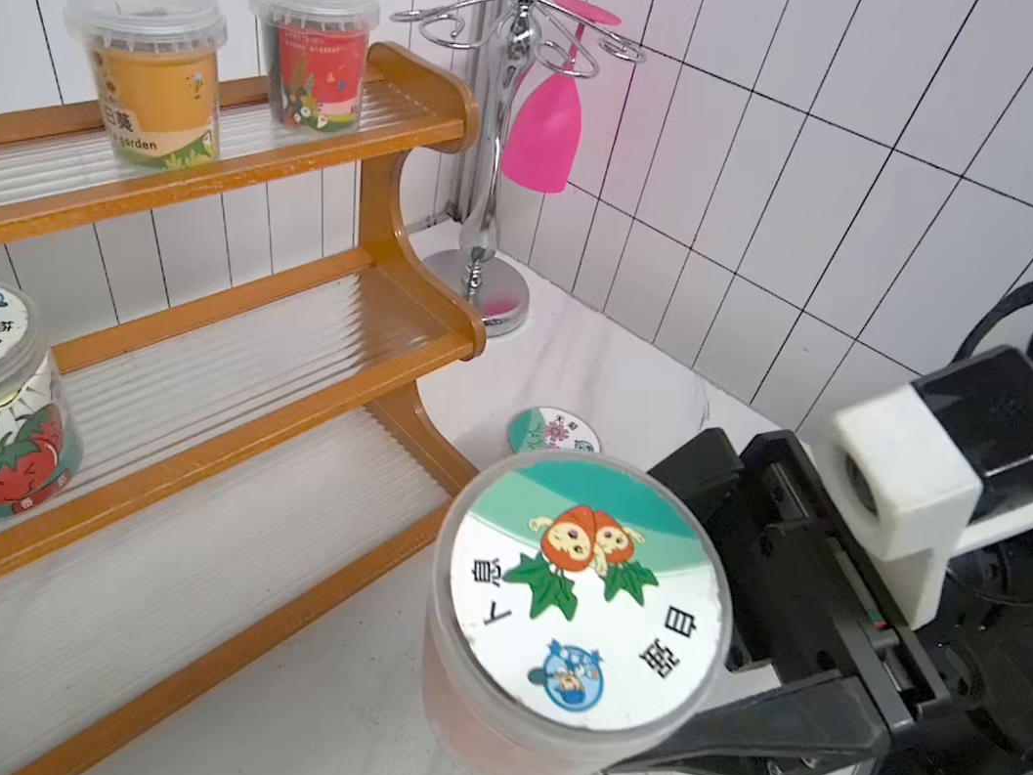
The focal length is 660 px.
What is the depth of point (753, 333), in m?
0.755
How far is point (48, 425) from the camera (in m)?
0.337
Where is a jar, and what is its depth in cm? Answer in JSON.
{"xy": [583, 600], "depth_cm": 17.3}
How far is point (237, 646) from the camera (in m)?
0.461
